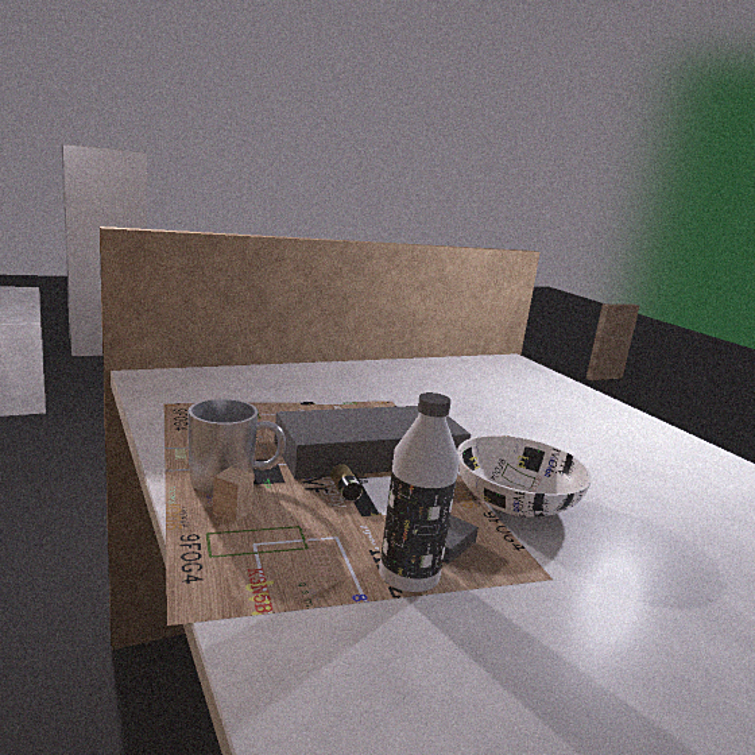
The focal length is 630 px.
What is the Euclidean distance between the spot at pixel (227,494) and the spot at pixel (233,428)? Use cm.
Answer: 7.7 cm
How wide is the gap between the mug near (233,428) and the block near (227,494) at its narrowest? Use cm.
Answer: 1.7 cm
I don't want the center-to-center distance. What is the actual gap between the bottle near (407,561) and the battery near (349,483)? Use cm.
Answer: 11.5 cm
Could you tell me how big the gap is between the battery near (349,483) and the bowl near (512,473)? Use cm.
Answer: 12.3 cm
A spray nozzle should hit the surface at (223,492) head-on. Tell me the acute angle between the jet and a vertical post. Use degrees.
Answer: 90 deg
